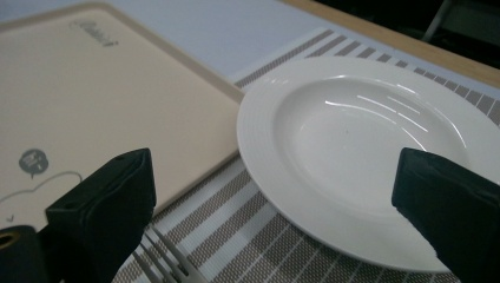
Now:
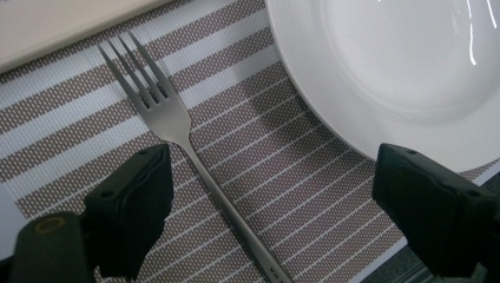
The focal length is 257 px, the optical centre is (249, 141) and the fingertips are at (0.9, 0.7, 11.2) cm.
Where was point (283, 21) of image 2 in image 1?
[266, 179]
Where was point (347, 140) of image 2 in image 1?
[359, 256]
